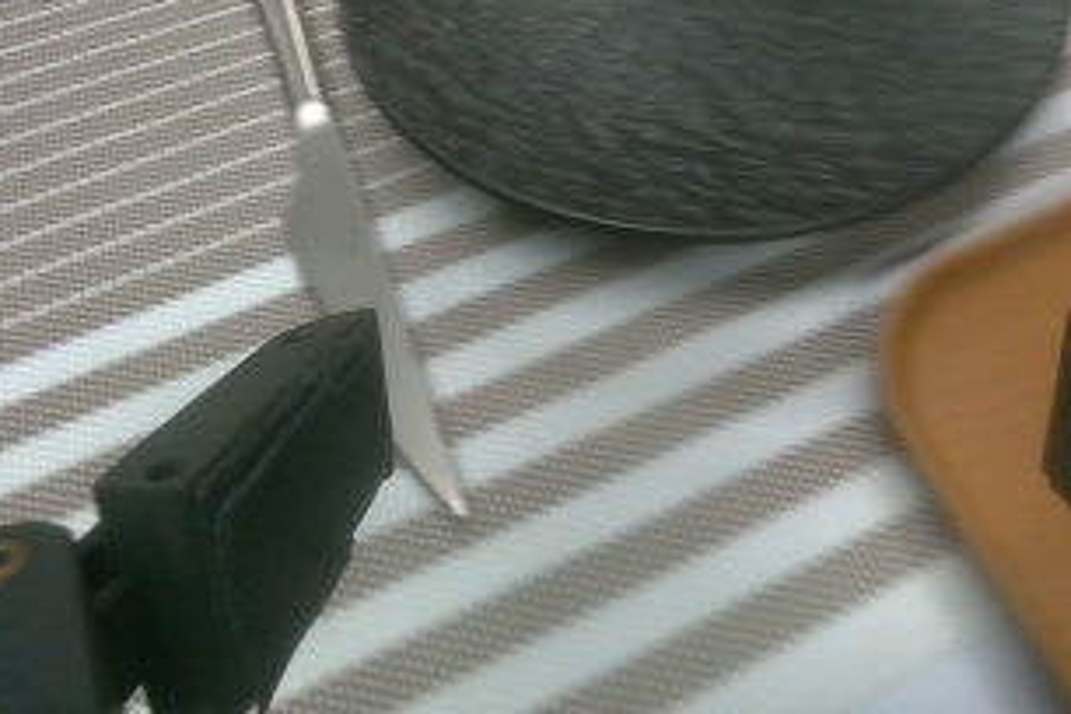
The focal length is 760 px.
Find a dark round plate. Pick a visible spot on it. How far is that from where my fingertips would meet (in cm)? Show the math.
Where the fingertips would meet: pixel (705, 344), depth: about 11.4 cm
Dark round plate: pixel (715, 57), depth: about 21.6 cm
Forward = object depth - fingertip depth = 21.6 - 11.4 = 10.2 cm
Right of the fingertips: about 1.2 cm
Down from the fingertips: about -7.5 cm
Distance = sqrt(forward^2 + right^2 + down^2) = sqrt(10.2^2 + 1.2^2 + (-7.5)^2) = 12.7 cm
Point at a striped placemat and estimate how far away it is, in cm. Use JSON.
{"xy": [705, 558], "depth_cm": 15.9}
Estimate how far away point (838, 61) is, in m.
0.214
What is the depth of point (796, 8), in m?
0.226
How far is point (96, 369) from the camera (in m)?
0.180
